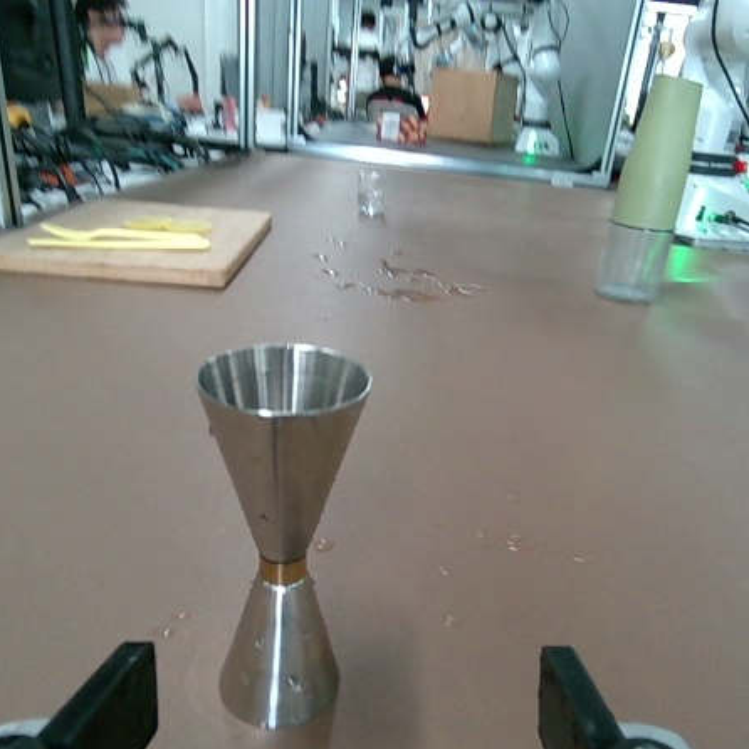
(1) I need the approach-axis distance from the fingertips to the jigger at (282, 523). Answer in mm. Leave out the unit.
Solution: 24
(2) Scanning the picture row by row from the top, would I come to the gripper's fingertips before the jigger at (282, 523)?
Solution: no
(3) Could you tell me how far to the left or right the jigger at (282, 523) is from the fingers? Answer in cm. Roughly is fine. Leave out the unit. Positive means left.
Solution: 2
